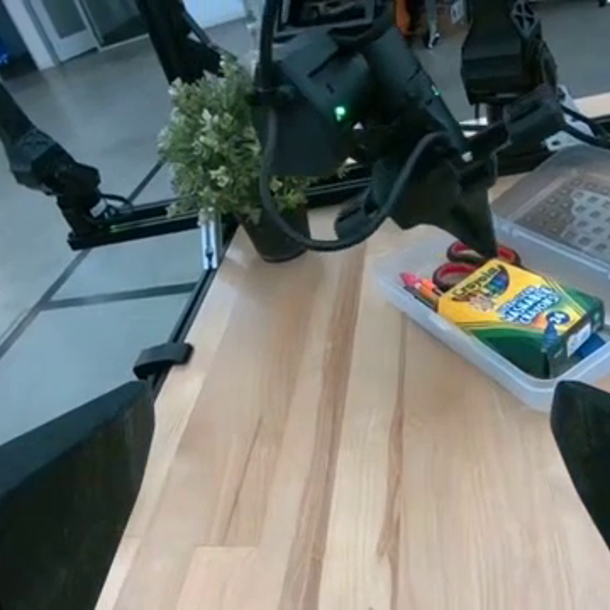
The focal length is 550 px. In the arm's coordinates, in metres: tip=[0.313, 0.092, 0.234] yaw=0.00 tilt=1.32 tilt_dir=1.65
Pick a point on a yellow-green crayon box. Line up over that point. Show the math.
Yellow-green crayon box: pixel (527, 314)
Spot straight below the gripper: below the picture
Gap right in the picture ≈ 0.102 m
Gap up in the picture ≈ 0.243 m
Picture right, in the arm's axes = (cos(yaw), sin(yaw)) = (cos(0.00), sin(0.00)) = (1.000, 0.000)
Picture up, in the arm's axes = (-sin(yaw), cos(yaw)) = (0.000, 1.000)
Move = gap right × picture right + gap up × picture up = 0.102 × (1.000, 0.000) + 0.243 × (0.000, 1.000) = (0.102, 0.243) m
Target = tip + move = (0.313, 0.092) + (0.102, 0.243) = (0.415, 0.335) m
Length of the move = √(0.102² + 0.243²) = 0.264 m
Lined up before moving (within 0.02 m)? 0.264 ≥ 0.02, so no
